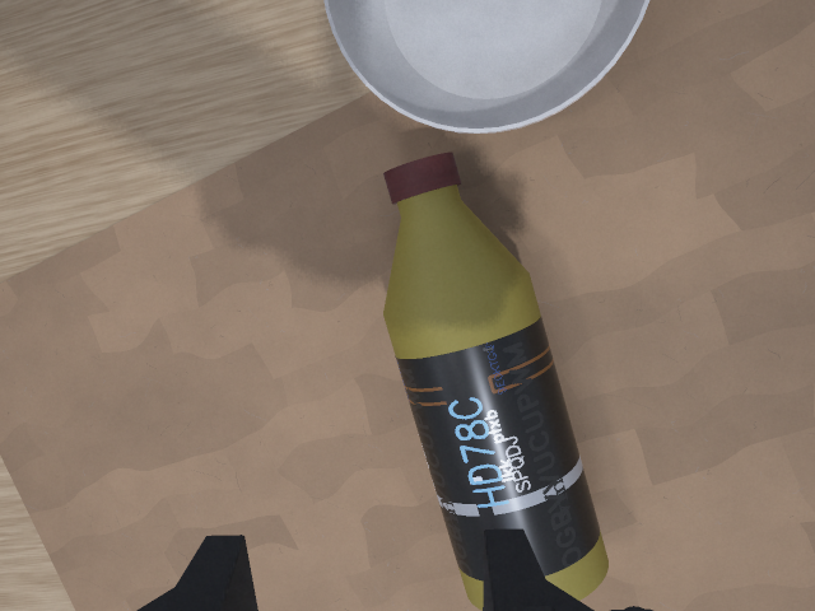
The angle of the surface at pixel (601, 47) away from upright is 39°.
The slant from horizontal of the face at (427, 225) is 27°.
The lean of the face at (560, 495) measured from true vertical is 45°.
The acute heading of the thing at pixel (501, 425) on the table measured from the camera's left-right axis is 73°.
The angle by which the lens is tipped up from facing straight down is 16°.
